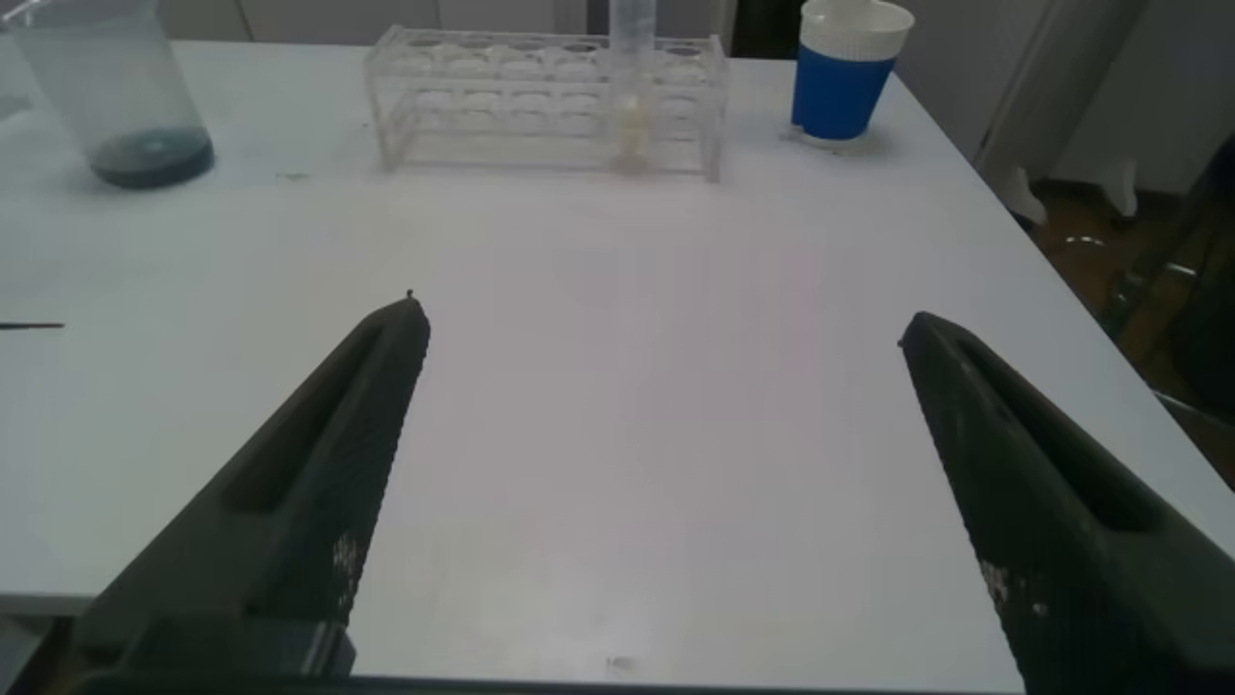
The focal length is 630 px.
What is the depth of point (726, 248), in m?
0.384
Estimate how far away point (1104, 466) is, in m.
0.081
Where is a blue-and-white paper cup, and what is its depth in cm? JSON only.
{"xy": [855, 29], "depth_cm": 42.0}
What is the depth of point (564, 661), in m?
0.213
